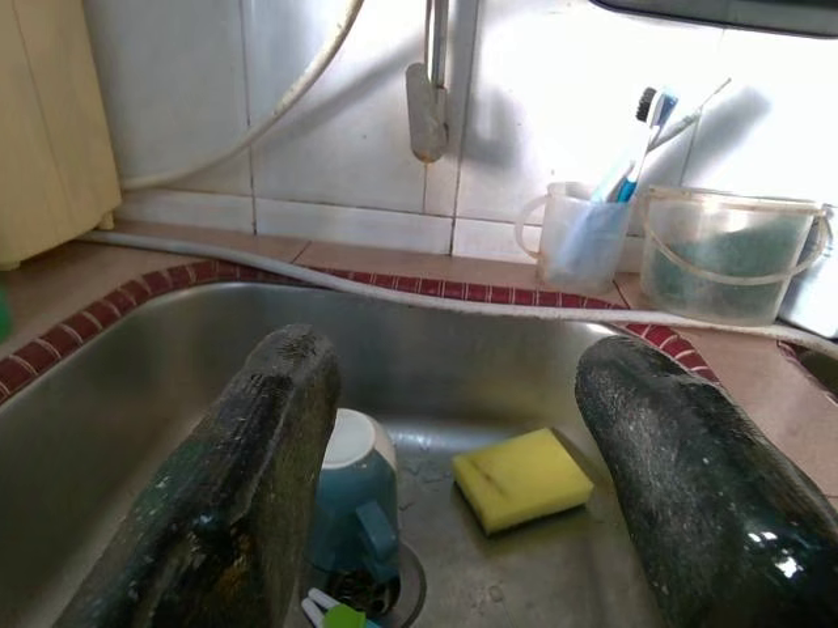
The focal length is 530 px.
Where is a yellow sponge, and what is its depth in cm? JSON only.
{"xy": [523, 479], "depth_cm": 42.5}
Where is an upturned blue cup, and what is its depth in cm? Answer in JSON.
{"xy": [356, 484], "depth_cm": 33.4}
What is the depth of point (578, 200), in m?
0.410
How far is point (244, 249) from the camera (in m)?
0.473
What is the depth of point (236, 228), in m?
0.513
